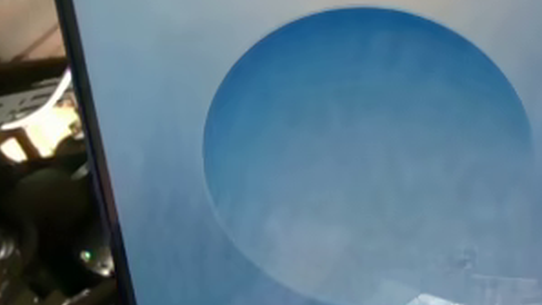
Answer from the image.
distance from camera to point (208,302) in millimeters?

91

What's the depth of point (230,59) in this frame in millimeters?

76

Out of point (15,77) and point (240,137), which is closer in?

point (240,137)

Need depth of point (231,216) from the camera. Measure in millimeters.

85

